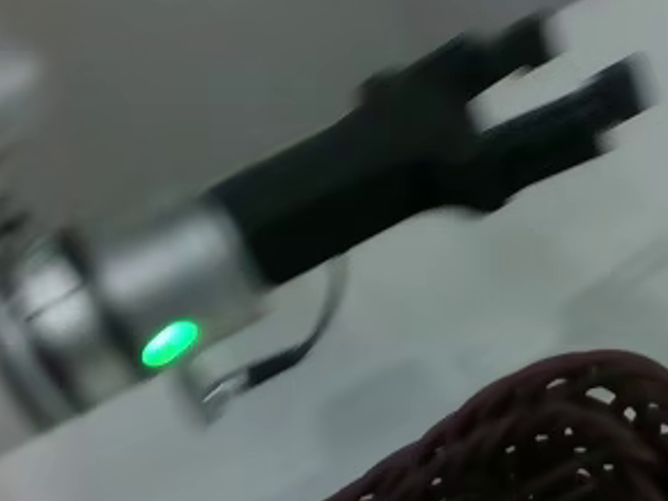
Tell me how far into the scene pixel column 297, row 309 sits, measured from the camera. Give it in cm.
~68.5 cm.
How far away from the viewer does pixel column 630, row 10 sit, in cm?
~81.6 cm.
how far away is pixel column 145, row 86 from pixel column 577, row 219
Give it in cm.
~44.6 cm.
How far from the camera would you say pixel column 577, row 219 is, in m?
~0.662 m.
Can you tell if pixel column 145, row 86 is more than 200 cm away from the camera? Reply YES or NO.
NO.
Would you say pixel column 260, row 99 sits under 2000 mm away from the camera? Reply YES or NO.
YES.
